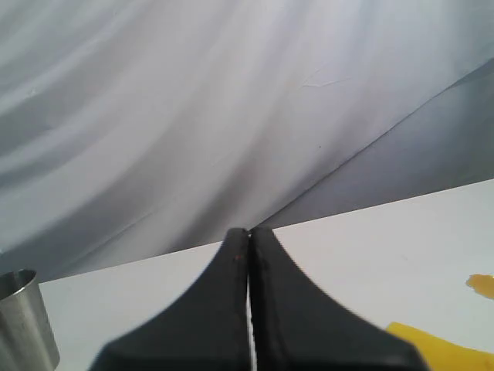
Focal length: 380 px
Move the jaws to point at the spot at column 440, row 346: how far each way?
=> Move the gripper 14.0 cm right and 14.7 cm down.
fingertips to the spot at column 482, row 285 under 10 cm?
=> no
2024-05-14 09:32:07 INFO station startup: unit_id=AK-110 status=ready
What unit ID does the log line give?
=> The unit ID is AK-110.
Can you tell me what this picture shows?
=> A dark gripper points over a white table with a metal cup at the left, a yellow object and a small orange-brown piece at the right, and a pale draped sheet behind.
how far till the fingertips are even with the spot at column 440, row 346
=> About 11.5 cm, forward only.
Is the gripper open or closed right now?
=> It looks closed
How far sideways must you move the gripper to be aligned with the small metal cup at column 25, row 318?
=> I'd say 18.9 cm left.
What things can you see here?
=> Metal cup, yellow object, small orange-brown piece, white table, pale curtain, dark gripper
